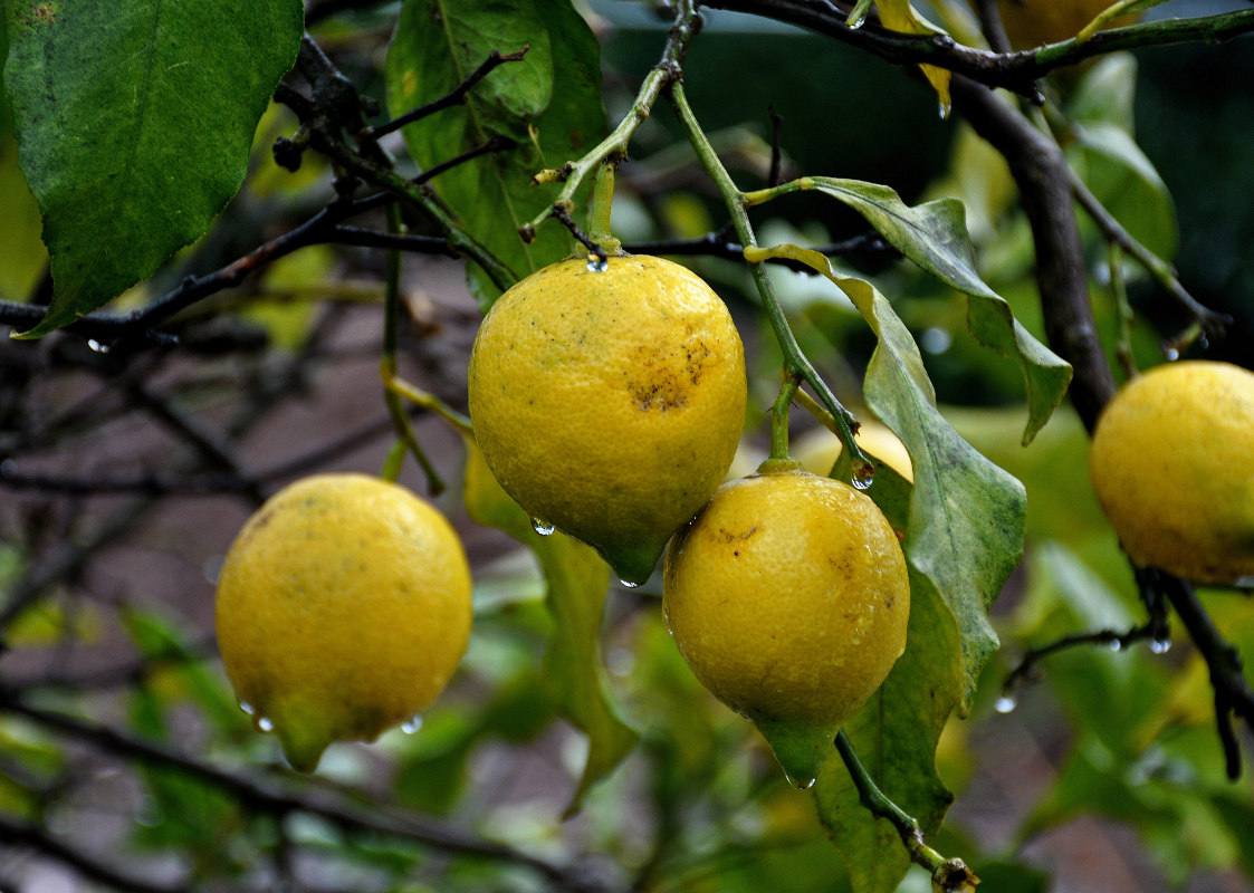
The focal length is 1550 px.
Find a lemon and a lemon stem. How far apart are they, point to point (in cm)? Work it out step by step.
Lemon: pixel (610, 402), depth ~ 37.7 cm
Lemon stem: pixel (765, 284), depth ~ 39.5 cm
Difference across the image ~ 5.0 cm
Depth difference = 39.5 - 37.7 = 1.8 cm
Distance = sqrt(difference across the image**2 + depth difference**2) = sqrt(5.0**2 + 1.8**2) = 5.3 cm
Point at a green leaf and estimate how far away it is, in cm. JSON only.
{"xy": [945, 474], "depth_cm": 37.6}
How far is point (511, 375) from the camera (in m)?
0.38
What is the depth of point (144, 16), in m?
0.39
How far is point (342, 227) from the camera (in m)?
0.47
